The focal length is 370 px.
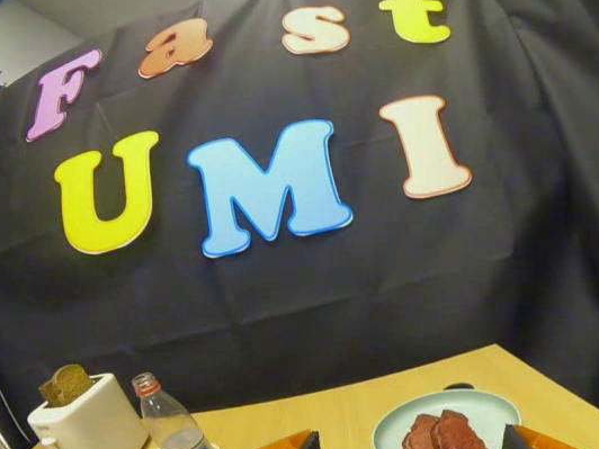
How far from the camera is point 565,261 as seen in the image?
0.637 m

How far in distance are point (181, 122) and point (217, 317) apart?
21.58 inches

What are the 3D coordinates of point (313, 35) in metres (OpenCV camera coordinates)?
(-0.009, -0.606, 0.890)

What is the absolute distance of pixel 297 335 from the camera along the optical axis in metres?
0.744

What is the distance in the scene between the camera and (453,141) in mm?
774

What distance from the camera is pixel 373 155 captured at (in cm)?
79.2

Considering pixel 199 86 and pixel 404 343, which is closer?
pixel 404 343

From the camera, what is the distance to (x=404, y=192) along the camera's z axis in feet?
2.512

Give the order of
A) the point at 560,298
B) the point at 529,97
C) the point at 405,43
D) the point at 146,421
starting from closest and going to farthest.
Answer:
1. the point at 146,421
2. the point at 560,298
3. the point at 529,97
4. the point at 405,43

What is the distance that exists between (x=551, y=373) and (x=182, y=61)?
1.334 metres

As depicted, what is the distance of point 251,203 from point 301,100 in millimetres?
304

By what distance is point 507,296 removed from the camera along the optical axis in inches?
26.78

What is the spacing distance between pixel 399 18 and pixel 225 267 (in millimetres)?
914

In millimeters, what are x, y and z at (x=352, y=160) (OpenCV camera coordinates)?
(113, -164, 796)

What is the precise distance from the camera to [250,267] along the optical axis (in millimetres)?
782

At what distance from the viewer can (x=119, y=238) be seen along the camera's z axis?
82.4cm

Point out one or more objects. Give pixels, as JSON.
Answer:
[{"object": "clear bottle", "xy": [171, 421]}]

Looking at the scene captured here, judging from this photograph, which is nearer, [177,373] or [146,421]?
[146,421]
